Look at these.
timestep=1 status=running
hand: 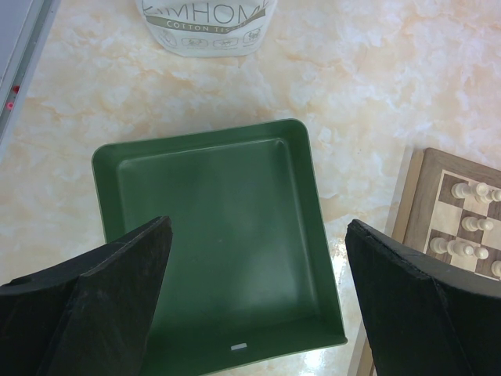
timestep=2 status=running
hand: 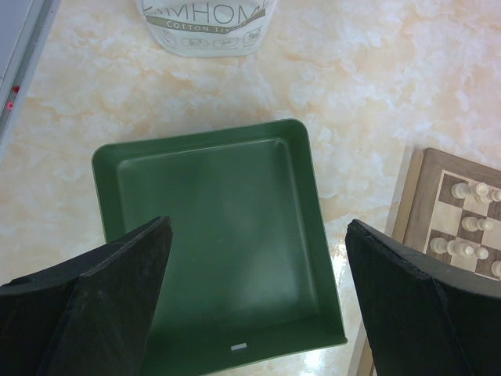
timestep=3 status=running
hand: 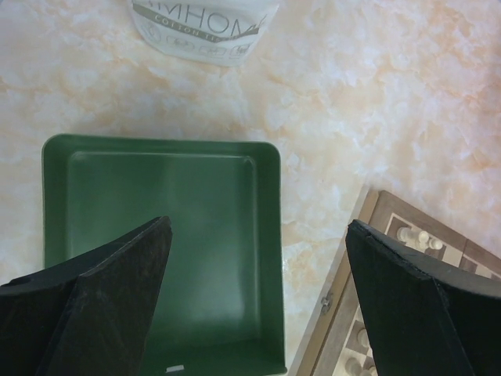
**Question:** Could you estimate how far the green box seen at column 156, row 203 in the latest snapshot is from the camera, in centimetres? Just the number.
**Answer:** 29.0

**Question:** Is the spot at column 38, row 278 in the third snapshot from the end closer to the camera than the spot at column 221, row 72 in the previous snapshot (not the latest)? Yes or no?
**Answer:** yes

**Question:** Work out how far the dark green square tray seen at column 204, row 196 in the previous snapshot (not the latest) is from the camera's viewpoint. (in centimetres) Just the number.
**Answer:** 30.8

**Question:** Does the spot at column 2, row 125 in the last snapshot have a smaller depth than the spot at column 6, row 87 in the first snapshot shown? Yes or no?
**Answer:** yes

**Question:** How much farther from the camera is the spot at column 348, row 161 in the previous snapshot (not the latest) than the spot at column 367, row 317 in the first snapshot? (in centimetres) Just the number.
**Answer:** 21.4

